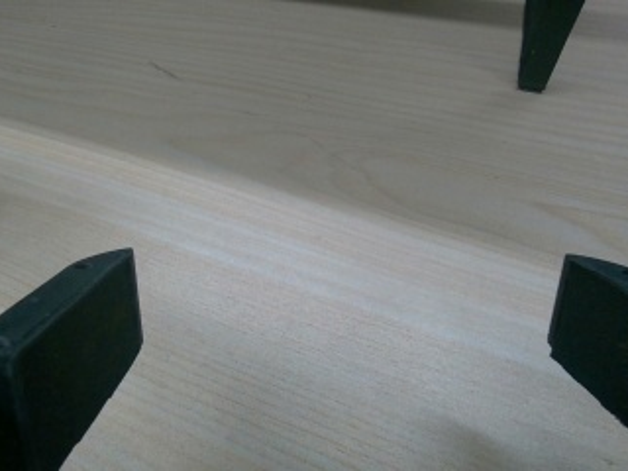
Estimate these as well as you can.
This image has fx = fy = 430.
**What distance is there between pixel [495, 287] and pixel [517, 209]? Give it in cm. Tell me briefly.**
Around 5.3 centimeters.

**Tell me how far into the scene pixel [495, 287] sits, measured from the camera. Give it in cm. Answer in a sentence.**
Pixel [495, 287] sits about 18.1 centimeters away.

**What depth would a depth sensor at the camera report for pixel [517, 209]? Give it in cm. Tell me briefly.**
Around 21.3 centimeters.

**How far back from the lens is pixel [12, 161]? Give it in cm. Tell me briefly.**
Roughly 23.6 centimeters.

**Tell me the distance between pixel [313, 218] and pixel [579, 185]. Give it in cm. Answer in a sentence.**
I get 14.2 centimeters.

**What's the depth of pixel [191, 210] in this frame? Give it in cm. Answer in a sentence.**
The camera is 21.1 centimeters from pixel [191, 210].

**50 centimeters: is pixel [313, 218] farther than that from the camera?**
No

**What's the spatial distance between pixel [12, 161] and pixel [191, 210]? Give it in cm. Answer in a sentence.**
That's roughly 11.7 centimeters.

